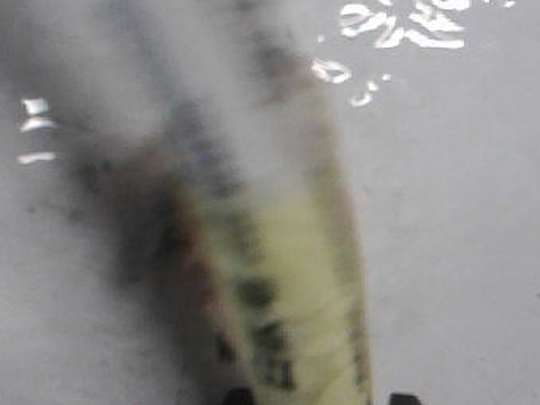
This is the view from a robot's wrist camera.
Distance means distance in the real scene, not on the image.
Say how far the point at 70,389 is from the point at 387,274. Answer in a sentence.
The straight-line distance between the point at 70,389 and the point at 387,274 is 5.6 cm.
Estimate how far from the lens the point at 387,274 is. Tell me briefly.
The point at 387,274 is at a depth of 13.6 cm.
How far into the scene is the point at 417,68, counting from the camera? Answer in a sentence.
The distance from the camera to the point at 417,68 is 13.0 cm.
What's the depth of the point at 250,333 in this frame? Answer in a sentence.
The z-distance from the camera to the point at 250,333 is 10.5 cm.
Is the point at 70,389 less than 5 cm from the camera? True or false?
false
is the point at 295,272 further away than 5 cm from cam
True or false?
true
